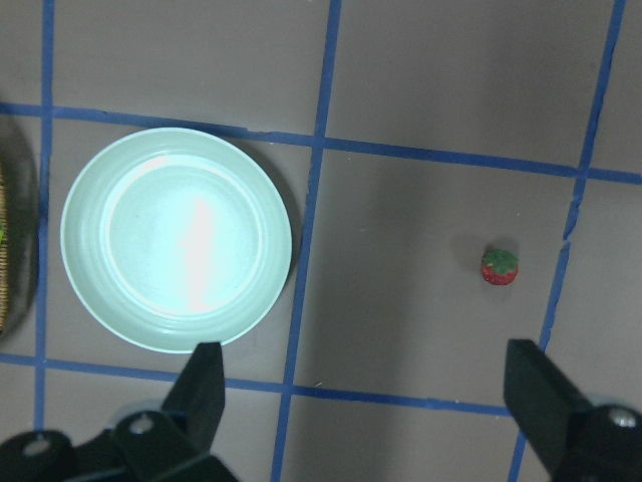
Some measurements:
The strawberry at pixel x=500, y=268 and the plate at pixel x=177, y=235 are 288mm apart.
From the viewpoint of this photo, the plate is 425mm away.
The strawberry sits 408mm from the camera.
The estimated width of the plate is 199mm.
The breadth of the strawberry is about 30mm.
